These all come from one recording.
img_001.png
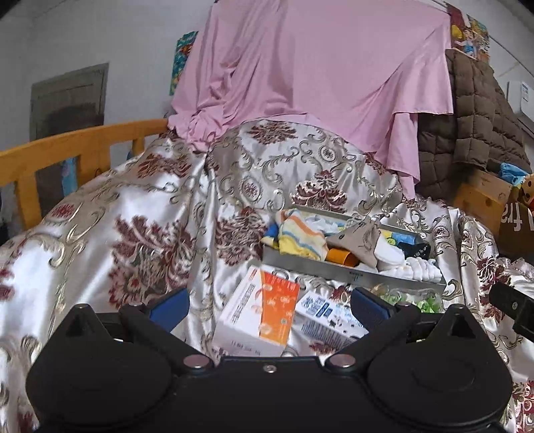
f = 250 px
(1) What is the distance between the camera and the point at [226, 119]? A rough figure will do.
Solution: It's about 1.04 meters away.
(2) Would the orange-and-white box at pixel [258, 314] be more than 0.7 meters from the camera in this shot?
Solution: No
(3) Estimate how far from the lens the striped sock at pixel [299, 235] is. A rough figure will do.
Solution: Close to 0.46 meters.
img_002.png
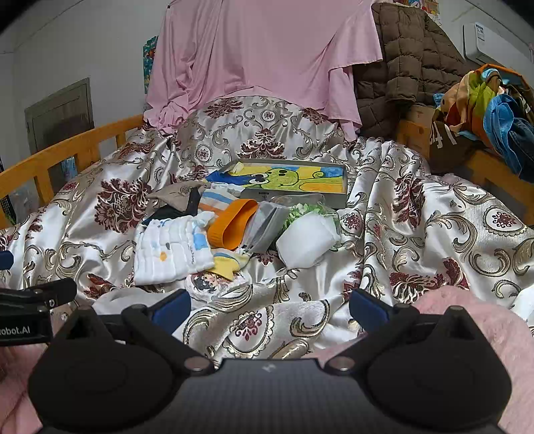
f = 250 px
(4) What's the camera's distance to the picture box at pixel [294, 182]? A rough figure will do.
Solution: Its depth is about 0.69 meters.
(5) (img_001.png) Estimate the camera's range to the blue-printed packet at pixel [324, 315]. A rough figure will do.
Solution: About 0.33 meters.
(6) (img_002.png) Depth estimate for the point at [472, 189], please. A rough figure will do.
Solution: Its depth is about 0.33 meters.
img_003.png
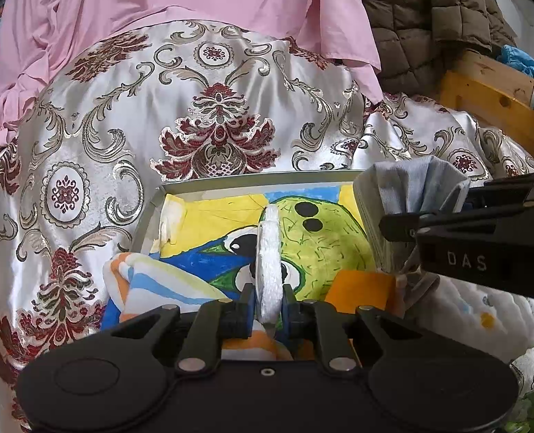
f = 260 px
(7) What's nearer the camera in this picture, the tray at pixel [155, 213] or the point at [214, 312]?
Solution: Pretty sure it's the point at [214, 312].
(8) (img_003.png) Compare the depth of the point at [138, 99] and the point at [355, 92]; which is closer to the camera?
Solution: The point at [138, 99] is nearer.
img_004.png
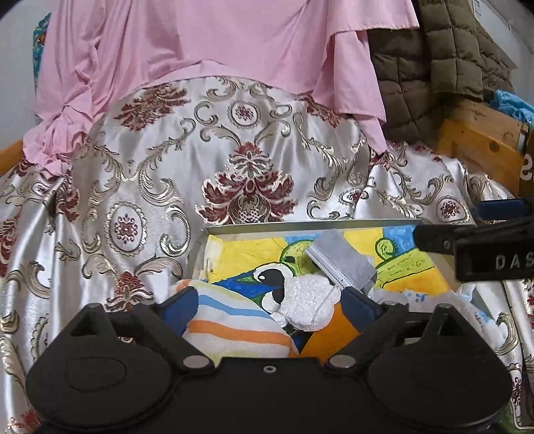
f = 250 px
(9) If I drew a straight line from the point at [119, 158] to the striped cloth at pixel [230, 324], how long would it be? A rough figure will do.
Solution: roughly 0.34 meters
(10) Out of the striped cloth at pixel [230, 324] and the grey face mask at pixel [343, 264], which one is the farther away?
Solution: The farther one is the grey face mask.
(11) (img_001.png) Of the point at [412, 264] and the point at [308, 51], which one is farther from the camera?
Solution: The more distant is the point at [308, 51].
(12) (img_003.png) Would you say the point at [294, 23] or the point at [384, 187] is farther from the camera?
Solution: It would be the point at [294, 23].
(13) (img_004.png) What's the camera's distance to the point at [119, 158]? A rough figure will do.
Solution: I'd estimate 0.35 meters.
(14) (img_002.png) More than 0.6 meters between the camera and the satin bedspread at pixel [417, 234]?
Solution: No
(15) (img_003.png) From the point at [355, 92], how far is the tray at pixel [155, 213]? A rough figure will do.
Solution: Straight line: 0.41 meters.
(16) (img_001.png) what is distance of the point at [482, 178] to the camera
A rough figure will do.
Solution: It's about 0.62 meters away.
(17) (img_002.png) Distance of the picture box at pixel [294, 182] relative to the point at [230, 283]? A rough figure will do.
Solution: Just about 0.42 meters.
